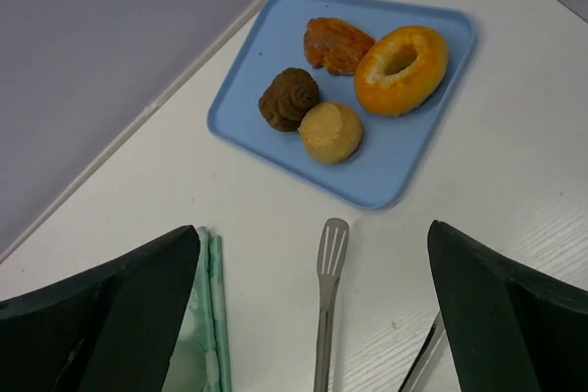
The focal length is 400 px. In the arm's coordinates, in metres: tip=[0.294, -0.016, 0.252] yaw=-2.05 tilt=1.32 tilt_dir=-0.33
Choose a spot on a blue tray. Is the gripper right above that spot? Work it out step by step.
Blue tray: at (377, 173)
Going straight down, the gripper lands at: (467, 297)
Gap right in the picture ≈ -0.068 m
Gap up in the picture ≈ 0.124 m
Picture right, in the arm's axes = (cos(yaw), sin(yaw)) = (cos(-2.05), sin(-2.05)) = (-0.461, -0.887)
Picture up, in the arm's axes = (-sin(yaw), cos(yaw)) = (0.887, -0.461)
Move = gap right · picture right + gap up · picture up = -0.068 · (-0.461, -0.887) + 0.124 · (0.887, -0.461) = (0.141, 0.003) m
New position = tip + move = (0.294, -0.016) + (0.141, 0.003) = (0.435, -0.013) m
Distance to move = √(0.141² + 0.003²) = 0.141 m
Lined up (within 0.02 m)? 0.141 ≥ 0.02, so no
